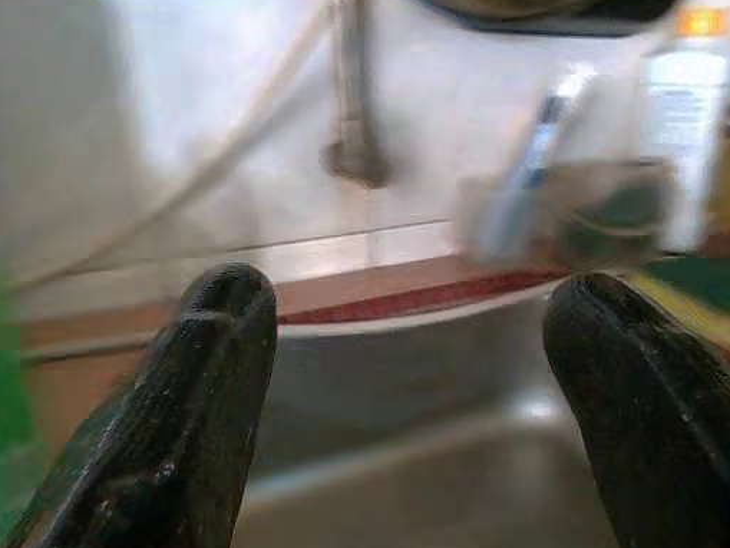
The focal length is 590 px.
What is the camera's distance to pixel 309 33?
0.463m

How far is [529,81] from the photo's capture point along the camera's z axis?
0.555 meters

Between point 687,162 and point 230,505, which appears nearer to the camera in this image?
point 230,505

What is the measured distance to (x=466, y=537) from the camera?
476 millimetres

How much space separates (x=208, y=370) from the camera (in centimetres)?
7.0

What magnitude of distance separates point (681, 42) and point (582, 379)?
1.829 feet

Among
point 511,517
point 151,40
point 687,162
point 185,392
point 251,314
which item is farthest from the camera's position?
point 687,162

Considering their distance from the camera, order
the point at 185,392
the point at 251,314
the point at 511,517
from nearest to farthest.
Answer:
the point at 185,392 < the point at 251,314 < the point at 511,517

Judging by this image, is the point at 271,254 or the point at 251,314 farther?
the point at 271,254

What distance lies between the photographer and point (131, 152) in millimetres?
452

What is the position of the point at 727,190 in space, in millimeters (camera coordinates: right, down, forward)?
(422, -98, 664)

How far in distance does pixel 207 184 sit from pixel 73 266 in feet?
0.406

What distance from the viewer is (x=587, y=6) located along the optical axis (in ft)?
1.657

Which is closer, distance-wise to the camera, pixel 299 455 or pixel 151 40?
pixel 151 40

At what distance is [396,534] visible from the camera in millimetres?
479

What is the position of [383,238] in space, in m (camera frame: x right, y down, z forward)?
(0.018, -0.034, 0.561)

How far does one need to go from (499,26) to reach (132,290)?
0.391 m

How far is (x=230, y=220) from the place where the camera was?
500mm

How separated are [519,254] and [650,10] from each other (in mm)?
260

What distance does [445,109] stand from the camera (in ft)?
1.750

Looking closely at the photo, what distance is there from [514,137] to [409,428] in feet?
0.986

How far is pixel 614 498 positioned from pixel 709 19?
22.98 inches

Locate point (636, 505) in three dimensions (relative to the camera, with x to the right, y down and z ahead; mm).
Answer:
(35, 30, 76)
